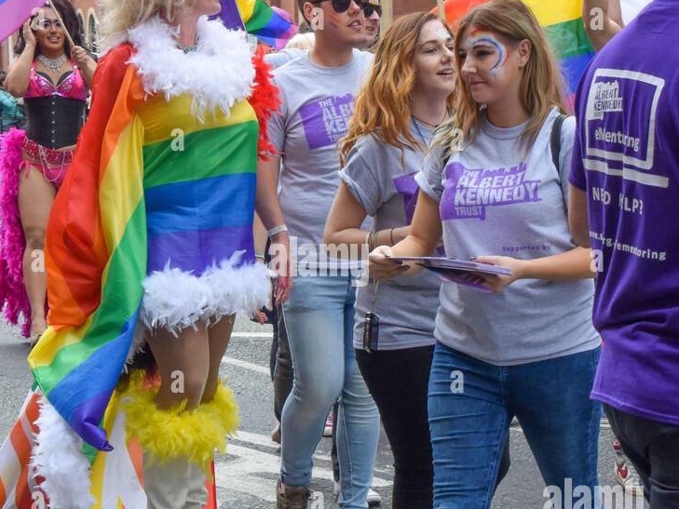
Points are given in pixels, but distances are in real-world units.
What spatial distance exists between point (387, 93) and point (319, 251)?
0.94m

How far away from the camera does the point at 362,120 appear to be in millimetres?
4903

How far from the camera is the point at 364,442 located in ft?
18.4

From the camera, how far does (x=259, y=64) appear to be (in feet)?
17.2

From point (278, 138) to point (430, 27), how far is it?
1107 millimetres

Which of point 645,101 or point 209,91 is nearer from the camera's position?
point 645,101

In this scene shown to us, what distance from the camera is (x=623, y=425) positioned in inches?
129

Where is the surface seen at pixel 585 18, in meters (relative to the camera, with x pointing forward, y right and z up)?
(5.50, 0.83, 0.80)

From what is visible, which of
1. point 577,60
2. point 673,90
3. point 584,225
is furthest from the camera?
point 577,60

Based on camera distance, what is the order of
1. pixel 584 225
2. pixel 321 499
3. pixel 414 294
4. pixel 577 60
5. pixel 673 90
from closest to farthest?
pixel 673 90, pixel 584 225, pixel 414 294, pixel 321 499, pixel 577 60

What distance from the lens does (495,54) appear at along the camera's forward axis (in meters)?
4.14

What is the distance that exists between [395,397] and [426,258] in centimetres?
83

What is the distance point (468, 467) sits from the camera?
404 cm

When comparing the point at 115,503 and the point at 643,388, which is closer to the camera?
the point at 643,388

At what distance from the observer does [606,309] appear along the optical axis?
3.27 m

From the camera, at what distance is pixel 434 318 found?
471 centimetres

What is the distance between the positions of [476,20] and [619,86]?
3.53 ft

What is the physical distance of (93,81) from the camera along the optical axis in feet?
16.5

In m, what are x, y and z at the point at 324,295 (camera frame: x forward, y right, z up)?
(5.53, -0.05, -0.14)

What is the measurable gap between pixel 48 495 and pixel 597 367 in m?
1.96

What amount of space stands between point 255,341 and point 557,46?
315 cm

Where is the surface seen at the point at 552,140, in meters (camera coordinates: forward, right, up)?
(4.13, 0.54, 0.29)

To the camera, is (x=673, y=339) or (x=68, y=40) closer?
(x=673, y=339)
